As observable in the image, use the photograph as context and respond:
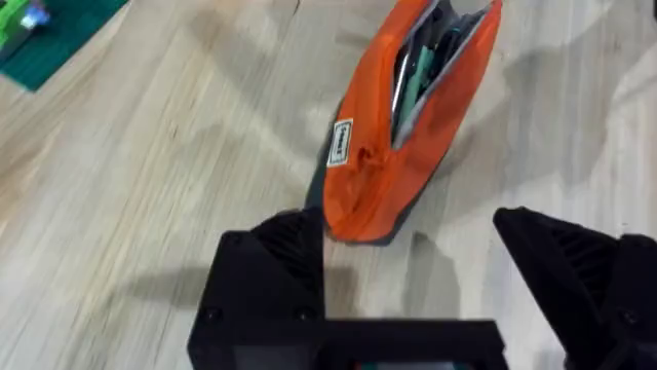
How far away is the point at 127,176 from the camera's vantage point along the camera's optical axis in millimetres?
295

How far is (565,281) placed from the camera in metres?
0.168

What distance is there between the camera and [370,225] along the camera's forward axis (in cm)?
25.1

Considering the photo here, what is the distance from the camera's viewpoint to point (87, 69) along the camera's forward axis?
313mm

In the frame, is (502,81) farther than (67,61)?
Yes

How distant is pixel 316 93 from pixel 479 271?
210mm

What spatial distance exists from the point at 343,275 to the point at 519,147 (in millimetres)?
209

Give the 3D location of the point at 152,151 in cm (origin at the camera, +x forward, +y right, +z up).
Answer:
(30.3, -14.0, 3.0)

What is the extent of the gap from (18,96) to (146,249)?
0.536 ft

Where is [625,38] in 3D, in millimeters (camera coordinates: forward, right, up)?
(411, 330, 165)

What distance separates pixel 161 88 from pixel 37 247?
0.500 feet

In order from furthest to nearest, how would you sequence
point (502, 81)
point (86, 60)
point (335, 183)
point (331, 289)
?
point (502, 81)
point (86, 60)
point (331, 289)
point (335, 183)

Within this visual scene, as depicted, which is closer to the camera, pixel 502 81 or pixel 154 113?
pixel 154 113

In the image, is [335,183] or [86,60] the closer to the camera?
[335,183]

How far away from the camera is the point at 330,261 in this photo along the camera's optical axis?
30.0cm

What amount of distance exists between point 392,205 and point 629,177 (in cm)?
27.6

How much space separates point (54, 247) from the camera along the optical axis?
10.76 inches

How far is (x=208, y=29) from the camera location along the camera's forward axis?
34.0 cm

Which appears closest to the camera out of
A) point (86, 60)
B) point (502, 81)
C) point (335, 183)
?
point (335, 183)

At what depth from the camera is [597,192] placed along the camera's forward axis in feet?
1.158

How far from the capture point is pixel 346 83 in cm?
34.5

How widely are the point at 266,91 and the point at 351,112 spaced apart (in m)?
0.091

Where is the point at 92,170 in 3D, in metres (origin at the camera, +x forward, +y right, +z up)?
(0.292, -0.182, 0.015)
